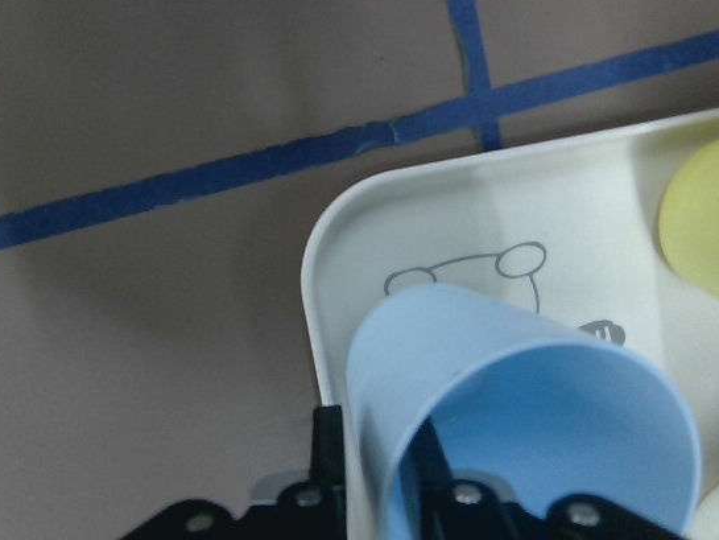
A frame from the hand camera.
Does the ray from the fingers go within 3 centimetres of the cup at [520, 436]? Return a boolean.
false
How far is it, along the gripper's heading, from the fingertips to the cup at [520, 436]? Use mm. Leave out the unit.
26
